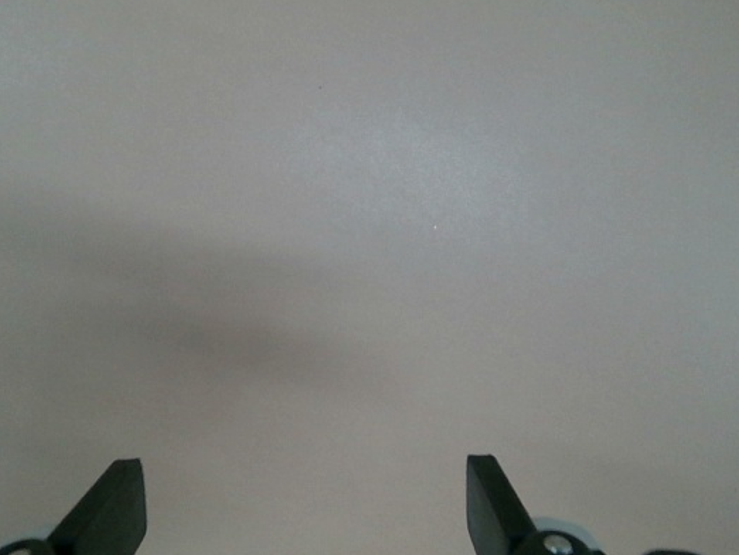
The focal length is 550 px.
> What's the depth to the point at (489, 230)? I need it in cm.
43 cm or so.
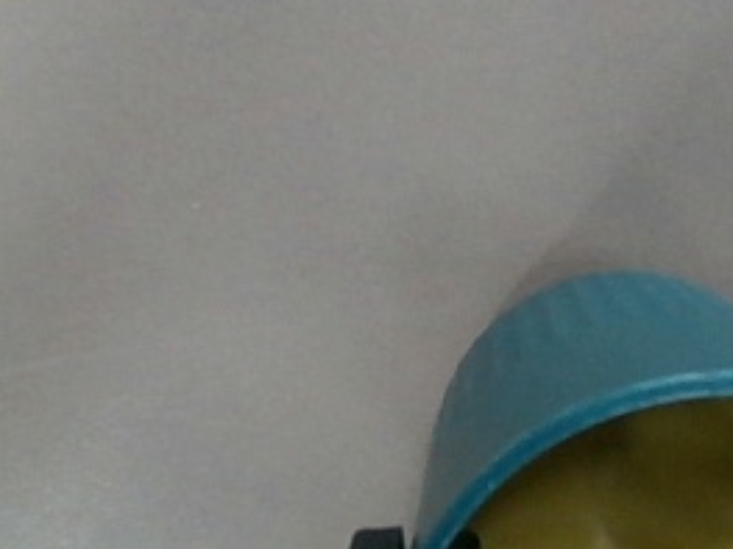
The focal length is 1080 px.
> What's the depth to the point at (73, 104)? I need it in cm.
23 cm or so.
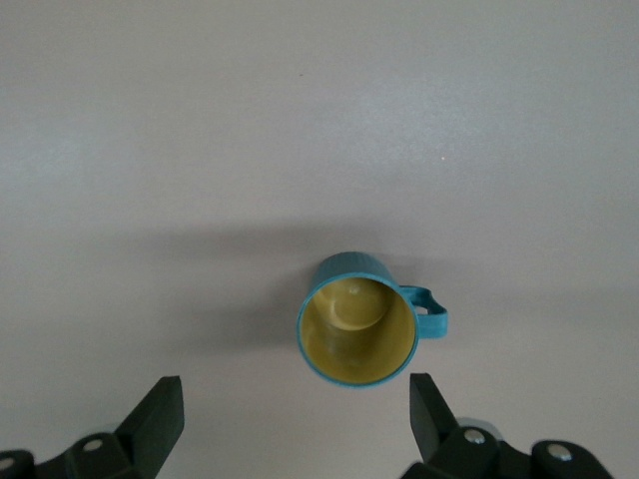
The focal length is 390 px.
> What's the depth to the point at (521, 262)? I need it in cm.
34 cm or so.
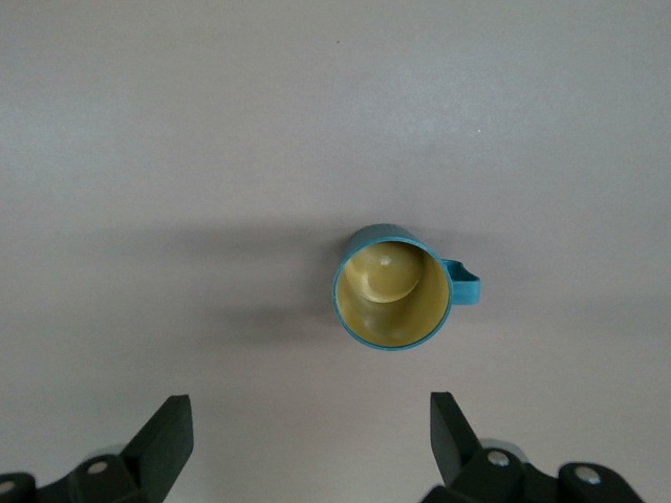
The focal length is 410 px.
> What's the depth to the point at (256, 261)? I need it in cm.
38 cm or so.
